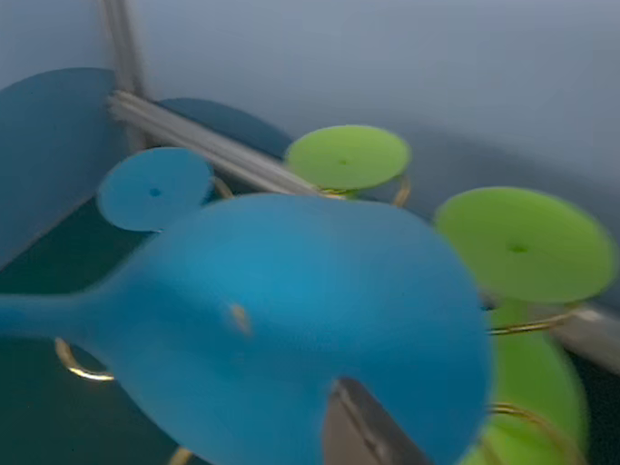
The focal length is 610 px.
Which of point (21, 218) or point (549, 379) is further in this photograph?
point (21, 218)

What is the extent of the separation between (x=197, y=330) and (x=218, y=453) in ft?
0.101

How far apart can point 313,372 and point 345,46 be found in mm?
555

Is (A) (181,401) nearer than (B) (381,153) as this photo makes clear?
Yes

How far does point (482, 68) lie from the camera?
2.037ft

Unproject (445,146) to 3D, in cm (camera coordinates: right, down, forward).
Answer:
(13.0, -8.7, 69.9)

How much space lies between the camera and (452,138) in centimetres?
68.7

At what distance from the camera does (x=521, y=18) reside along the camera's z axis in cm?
57.2

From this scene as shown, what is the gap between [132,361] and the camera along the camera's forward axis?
0.173 m

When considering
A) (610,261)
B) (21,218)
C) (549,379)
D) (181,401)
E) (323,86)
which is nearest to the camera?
(181,401)

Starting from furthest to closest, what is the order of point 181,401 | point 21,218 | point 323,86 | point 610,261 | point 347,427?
point 21,218, point 323,86, point 610,261, point 181,401, point 347,427

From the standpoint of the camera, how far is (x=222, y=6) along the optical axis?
0.749 metres

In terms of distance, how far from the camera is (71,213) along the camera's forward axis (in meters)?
0.883

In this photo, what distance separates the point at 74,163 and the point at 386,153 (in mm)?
633

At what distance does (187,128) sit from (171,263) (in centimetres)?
73.1

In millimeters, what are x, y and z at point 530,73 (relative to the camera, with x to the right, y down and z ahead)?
(182, -133, 599)

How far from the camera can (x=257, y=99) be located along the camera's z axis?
0.817 metres

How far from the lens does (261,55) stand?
2.504 ft

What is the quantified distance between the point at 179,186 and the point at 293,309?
0.230 meters

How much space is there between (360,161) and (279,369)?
26.2 centimetres

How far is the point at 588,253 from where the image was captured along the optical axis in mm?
362

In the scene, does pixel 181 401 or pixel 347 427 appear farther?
pixel 181 401

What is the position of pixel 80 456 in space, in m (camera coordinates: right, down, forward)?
(-0.232, 0.212, 0.648)
